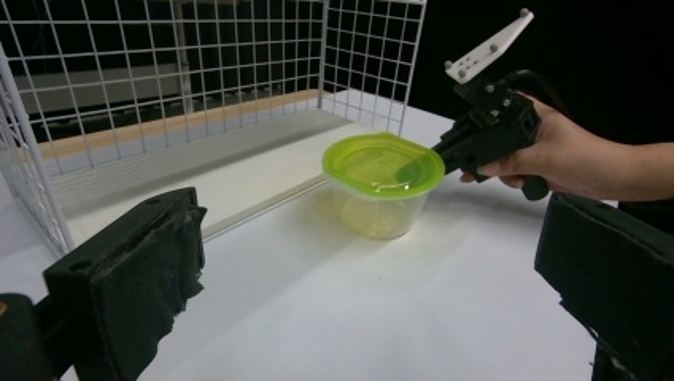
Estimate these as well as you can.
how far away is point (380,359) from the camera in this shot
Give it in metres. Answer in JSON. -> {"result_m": 0.207}
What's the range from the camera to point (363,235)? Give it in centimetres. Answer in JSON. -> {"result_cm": 31.1}
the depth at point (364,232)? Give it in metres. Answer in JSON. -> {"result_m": 0.308}
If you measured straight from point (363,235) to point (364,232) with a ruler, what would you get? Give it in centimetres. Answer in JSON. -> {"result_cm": 0.5}
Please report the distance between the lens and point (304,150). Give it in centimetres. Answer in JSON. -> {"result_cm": 42.0}
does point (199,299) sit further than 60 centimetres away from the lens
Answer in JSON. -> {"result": false}
